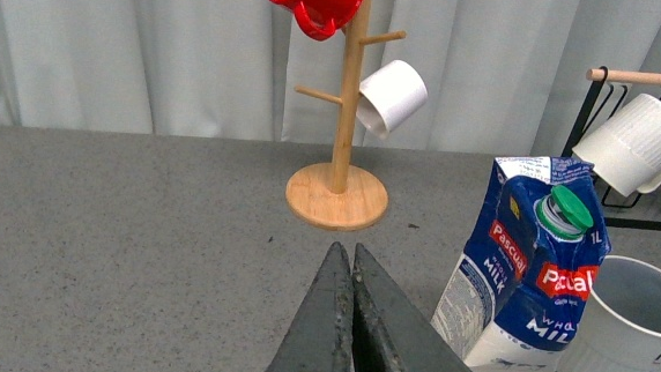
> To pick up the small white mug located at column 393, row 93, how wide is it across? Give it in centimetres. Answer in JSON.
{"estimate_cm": 6.2}
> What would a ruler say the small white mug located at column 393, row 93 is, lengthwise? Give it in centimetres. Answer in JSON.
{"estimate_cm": 8.9}
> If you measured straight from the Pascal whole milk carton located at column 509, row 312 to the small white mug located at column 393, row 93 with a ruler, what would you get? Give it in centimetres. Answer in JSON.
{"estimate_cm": 27.9}
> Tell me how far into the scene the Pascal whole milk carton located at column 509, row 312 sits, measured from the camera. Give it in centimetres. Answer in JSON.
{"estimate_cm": 29.4}
